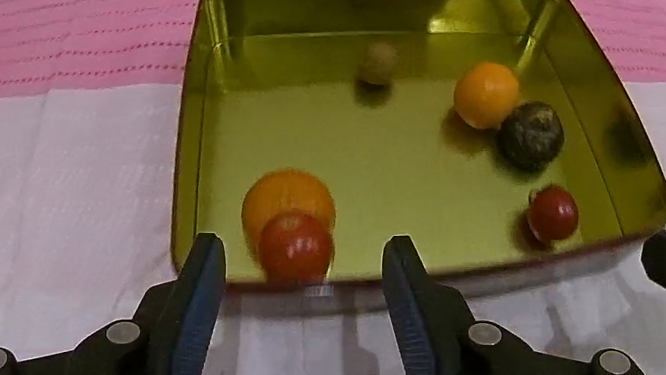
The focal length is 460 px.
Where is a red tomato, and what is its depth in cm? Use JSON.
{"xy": [296, 246], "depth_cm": 15.8}
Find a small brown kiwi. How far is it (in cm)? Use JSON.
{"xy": [378, 63], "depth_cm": 26.0}
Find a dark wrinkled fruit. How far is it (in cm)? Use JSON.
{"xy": [532, 135], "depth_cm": 22.4}
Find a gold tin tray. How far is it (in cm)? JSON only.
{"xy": [617, 108], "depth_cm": 21.2}
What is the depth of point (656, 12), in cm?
32.6
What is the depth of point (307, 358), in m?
0.180
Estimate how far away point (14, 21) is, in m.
0.306
